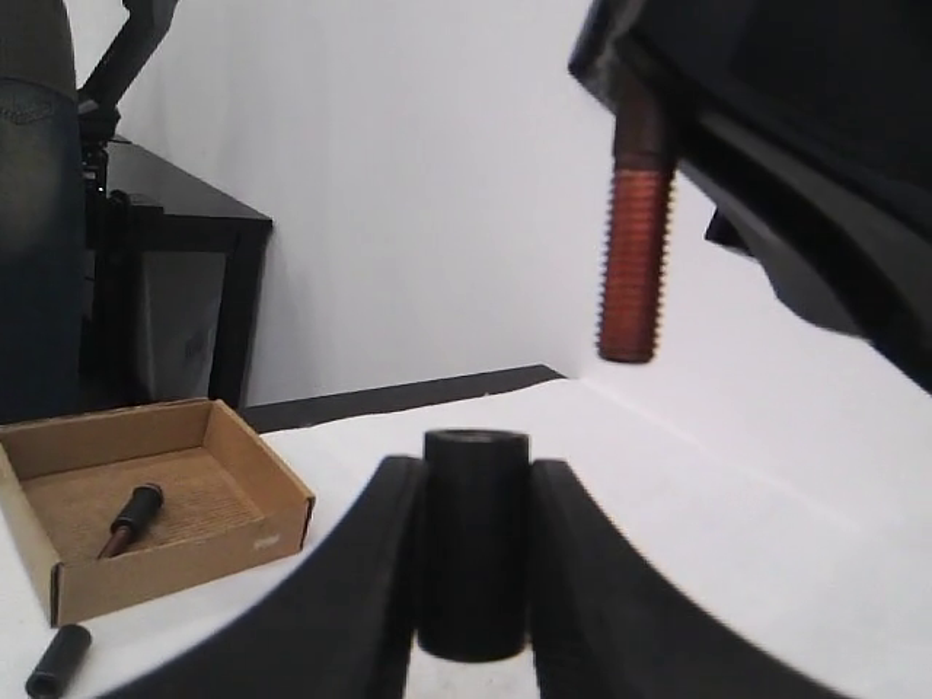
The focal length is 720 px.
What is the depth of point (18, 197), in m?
0.93
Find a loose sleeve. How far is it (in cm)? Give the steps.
Position in the image: (56, 657)
Endpoints: (43, 654), (75, 672)
Apparent size = sqrt((75 - 43)**2 + (672 - 654)**2) = 37 px
True size ~ 1.7 cm
Depth = focal length * true size / apparent size = 720 * 1.7 / 37 = 33.1 cm
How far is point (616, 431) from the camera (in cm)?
77.3
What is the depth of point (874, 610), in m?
0.55
